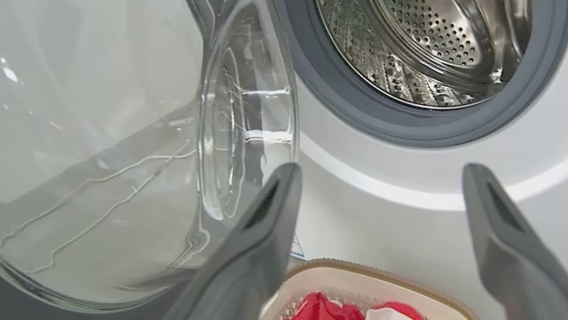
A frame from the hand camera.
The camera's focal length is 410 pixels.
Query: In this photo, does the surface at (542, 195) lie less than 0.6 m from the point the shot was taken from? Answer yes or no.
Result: Yes.
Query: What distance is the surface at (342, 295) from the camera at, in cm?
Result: 59.1 cm.
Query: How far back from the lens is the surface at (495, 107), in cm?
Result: 38.9 cm, roughly.
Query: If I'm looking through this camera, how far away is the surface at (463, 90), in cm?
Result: Roughly 75.5 cm from the viewpoint.
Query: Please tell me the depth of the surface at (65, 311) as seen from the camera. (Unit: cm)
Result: That's 26.7 cm.
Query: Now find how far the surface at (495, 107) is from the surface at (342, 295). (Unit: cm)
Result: Around 34.8 cm, point to point.
